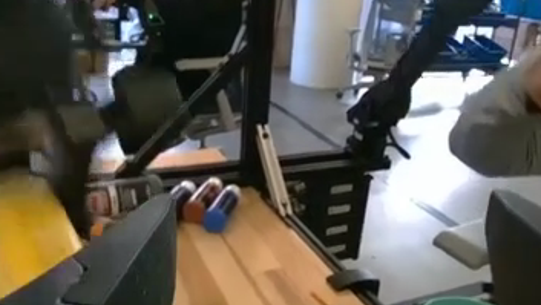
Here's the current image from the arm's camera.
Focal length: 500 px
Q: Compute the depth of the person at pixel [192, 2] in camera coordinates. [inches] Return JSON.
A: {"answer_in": 84.8}
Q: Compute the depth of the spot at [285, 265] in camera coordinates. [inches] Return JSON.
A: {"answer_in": 24.2}
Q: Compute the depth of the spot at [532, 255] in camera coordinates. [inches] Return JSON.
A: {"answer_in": 3.2}
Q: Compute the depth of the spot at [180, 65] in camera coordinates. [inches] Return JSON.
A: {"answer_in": 86.0}
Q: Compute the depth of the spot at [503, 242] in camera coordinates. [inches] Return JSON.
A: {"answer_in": 3.5}
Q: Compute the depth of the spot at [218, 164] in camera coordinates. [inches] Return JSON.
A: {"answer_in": 33.5}
